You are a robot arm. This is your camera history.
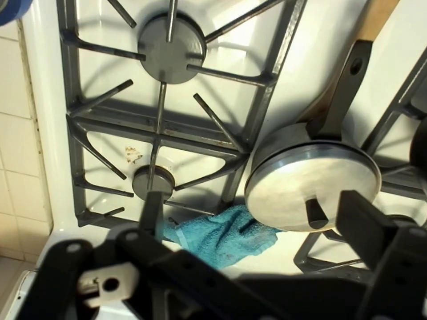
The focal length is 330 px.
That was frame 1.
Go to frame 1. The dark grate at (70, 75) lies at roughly 403mm from the camera.
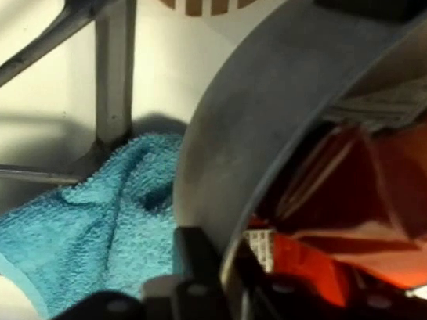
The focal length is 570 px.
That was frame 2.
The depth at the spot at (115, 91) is 287mm.
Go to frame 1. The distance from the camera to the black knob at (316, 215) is 374mm.
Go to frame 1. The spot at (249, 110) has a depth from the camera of 436mm.
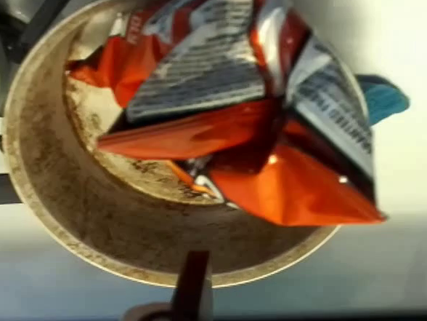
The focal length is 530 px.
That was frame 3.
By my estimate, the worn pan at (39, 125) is 263mm from the camera.
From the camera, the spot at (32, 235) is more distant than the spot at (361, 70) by 134mm.
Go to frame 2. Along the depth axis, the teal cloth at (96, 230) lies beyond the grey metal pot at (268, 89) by 158mm.
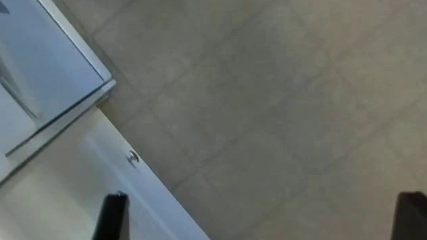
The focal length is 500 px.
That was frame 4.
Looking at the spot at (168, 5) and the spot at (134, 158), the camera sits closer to the spot at (134, 158).
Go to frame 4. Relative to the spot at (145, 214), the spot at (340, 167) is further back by 513mm.
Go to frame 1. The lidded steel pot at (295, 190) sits 381mm from the camera.
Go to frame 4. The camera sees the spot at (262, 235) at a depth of 1390mm.
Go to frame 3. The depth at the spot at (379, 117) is 336mm.
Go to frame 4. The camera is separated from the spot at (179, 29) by 1274mm.
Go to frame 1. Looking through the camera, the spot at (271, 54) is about 386mm away.
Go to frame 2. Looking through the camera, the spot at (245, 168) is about 141mm away.
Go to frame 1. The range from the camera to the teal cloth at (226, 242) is 496mm.
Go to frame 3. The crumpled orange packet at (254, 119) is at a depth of 187mm.
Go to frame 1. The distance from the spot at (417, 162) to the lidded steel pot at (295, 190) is 136mm.
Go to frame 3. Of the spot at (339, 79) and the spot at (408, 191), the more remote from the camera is the spot at (408, 191).
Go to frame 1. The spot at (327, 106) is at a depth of 397mm.
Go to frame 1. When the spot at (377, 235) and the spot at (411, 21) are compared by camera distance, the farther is the spot at (411, 21).
